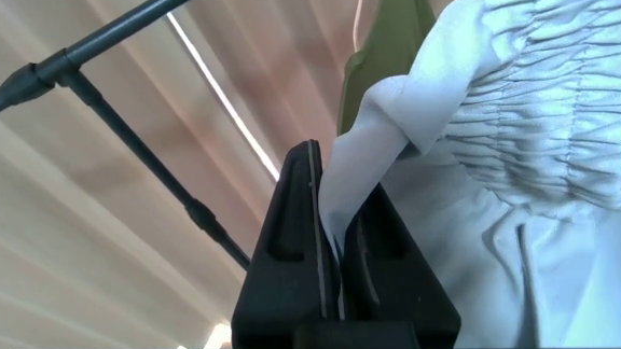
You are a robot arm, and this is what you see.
The point at x=276, y=106 — depth? Round it. Say it as you would aloud.
Answer:
Eighty-four centimetres
Depth of the point at x=327, y=138 from the viewer? Round it. Say it as you would aloud.
Answer:
Ninety-three centimetres
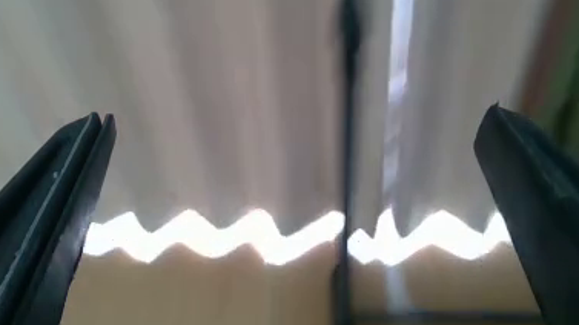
The point at x=205, y=95 — depth? Round it. Say it as you would aloud.
Answer:
Ninety-nine centimetres
Depth of the point at x=283, y=221 from the viewer? Round it. Say it as you would aloud.
Answer:
One hundred twenty-four centimetres
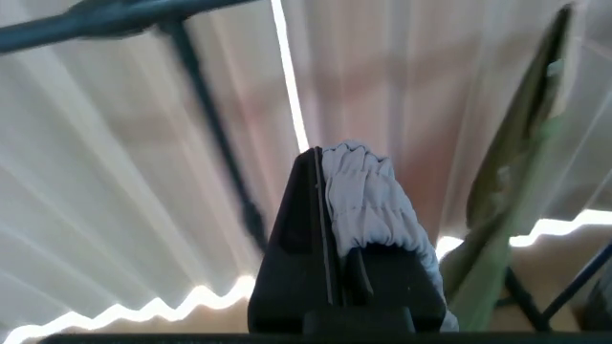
The point at x=271, y=77 — depth? Round it. Say it as you would aloud.
Answer:
Sixty-one centimetres
Depth of the point at x=211, y=51 from the viewer? Round it. Say it as you would aloud.
Answer:
Fifty-eight centimetres
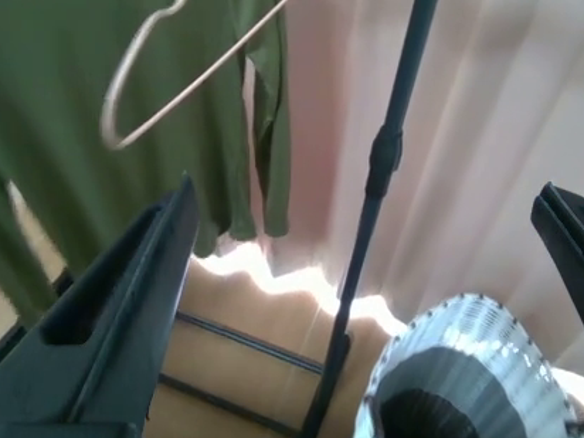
The point at x=350, y=408 — depth? Round it. Say it as you would aloud.
Answer:
One hundred seven centimetres
Depth of the point at x=289, y=370 from the viewer? Round it. Say it as you would aloud.
Answer:
One hundred ten centimetres
